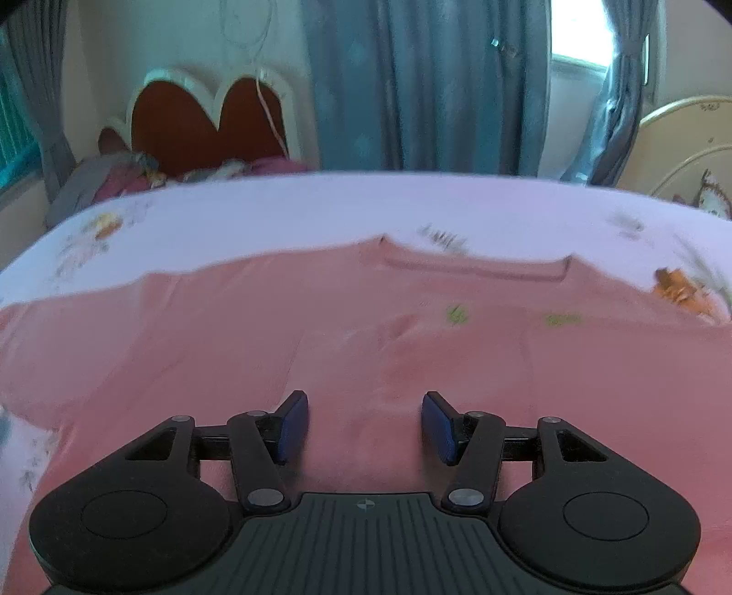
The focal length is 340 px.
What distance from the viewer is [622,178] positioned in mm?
943

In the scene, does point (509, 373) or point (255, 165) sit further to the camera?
point (255, 165)

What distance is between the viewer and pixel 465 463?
7.0 centimetres

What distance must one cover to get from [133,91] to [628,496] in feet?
6.996

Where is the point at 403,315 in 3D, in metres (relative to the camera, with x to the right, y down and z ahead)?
(0.026, 0.000, 0.227)

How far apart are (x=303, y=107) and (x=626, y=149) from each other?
1.253 metres

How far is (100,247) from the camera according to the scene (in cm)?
39.4

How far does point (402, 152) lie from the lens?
116.0 centimetres

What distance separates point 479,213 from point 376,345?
21.3 cm

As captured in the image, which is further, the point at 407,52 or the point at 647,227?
the point at 407,52

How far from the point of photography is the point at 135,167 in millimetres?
1240

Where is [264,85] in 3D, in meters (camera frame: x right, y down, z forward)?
(-0.406, -0.928, 1.105)

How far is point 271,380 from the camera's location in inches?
7.65

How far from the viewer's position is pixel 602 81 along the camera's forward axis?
0.797 metres

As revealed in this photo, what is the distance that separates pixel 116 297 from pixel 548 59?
1233 mm

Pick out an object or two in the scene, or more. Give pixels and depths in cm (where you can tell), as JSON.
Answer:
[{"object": "pale lilac sheet", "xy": [320, 206], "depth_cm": 38.4}, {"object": "heart-shaped red headboard", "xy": [206, 123], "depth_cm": 125.5}, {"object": "bright window", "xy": [581, 41]}]

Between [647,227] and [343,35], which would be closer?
[647,227]

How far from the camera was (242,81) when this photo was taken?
3.627ft
